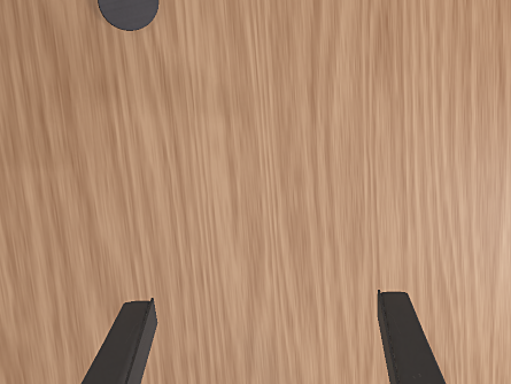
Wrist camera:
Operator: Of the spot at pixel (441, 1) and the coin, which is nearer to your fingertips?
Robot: the coin
